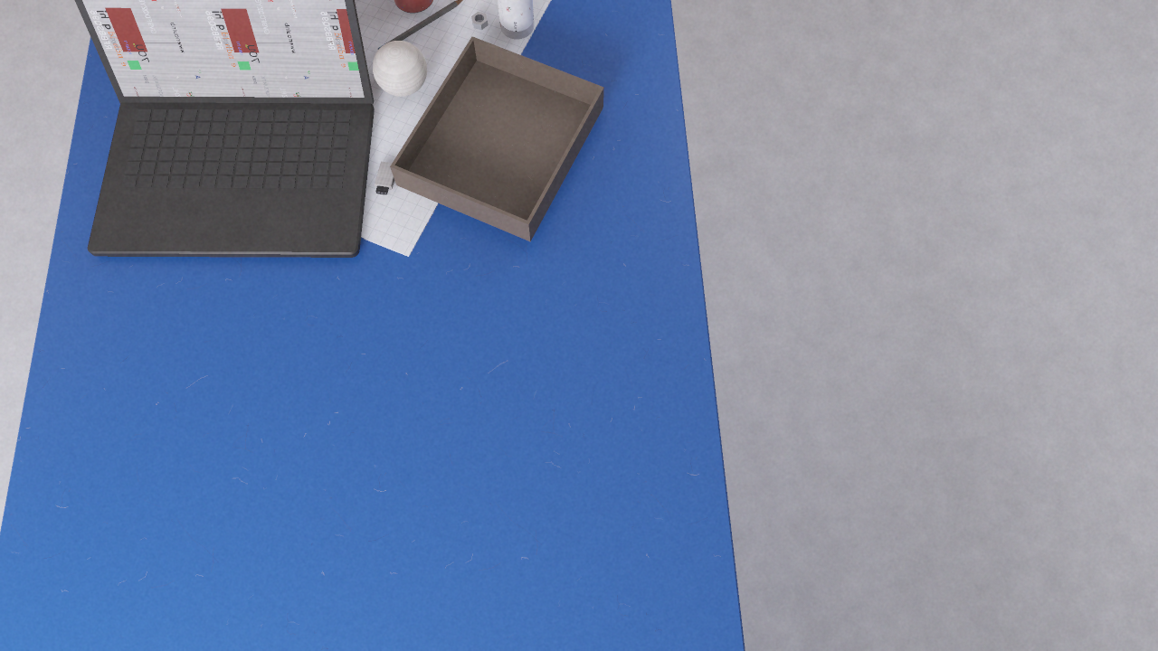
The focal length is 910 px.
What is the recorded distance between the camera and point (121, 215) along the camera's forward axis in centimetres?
106.8

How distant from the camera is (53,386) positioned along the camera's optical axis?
1.00m

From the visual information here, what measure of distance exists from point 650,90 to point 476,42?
22.7 centimetres

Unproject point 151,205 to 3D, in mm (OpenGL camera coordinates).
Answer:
(-506, 142, -1073)

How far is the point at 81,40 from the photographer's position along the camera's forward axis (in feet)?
7.43

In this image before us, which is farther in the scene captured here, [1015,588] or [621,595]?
[1015,588]

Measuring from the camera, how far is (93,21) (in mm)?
1044

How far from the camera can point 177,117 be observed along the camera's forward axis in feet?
3.67

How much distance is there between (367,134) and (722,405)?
41.87 inches

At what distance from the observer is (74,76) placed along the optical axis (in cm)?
222.5

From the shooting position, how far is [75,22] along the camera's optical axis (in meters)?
2.29

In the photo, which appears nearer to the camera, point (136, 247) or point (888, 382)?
point (136, 247)

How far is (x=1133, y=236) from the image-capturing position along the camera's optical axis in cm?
207.0

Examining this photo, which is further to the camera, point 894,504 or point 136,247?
point 894,504

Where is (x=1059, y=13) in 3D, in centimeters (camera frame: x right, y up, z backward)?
(122.6, 79.7, -230.8)

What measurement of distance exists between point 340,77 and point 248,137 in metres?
0.14

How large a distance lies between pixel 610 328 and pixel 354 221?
1.075ft
